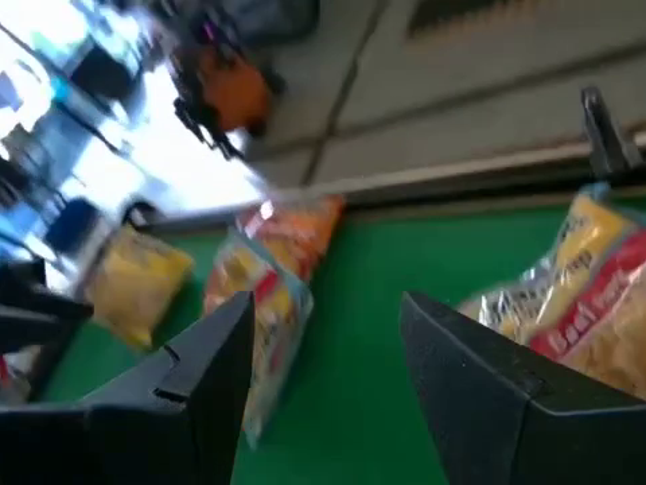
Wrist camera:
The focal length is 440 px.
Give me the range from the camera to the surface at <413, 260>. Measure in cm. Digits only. 31.1
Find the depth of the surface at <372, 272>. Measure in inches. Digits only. 12.8
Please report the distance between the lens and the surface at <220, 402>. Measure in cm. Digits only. 7.1
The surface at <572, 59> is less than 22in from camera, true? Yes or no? no
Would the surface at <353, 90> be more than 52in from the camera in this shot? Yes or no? yes
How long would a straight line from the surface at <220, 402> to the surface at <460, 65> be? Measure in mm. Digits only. 1715
